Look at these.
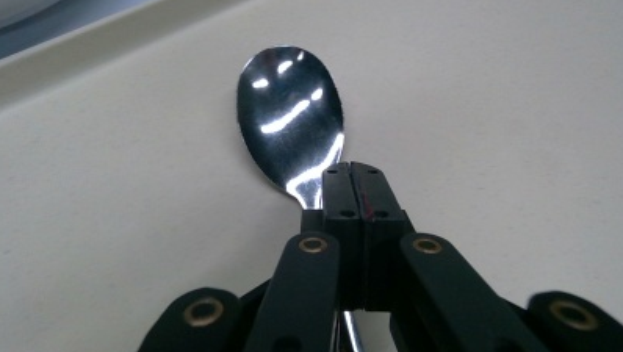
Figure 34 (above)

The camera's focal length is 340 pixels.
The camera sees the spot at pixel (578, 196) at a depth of one hundred twenty-one millimetres.
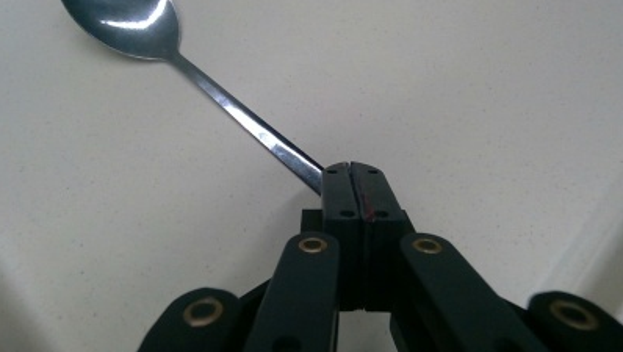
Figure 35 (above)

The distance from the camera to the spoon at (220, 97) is one hundred thirty-two millimetres.
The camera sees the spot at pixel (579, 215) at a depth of one hundred fifteen millimetres.
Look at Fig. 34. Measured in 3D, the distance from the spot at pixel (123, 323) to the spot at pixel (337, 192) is seventy-three millimetres.
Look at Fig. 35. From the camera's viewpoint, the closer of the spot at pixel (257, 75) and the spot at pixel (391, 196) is the spot at pixel (391, 196).
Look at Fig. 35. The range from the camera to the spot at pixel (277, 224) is one hundred thirteen millimetres.
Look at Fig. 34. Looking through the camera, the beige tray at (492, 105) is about one hundred thirty-five millimetres away.
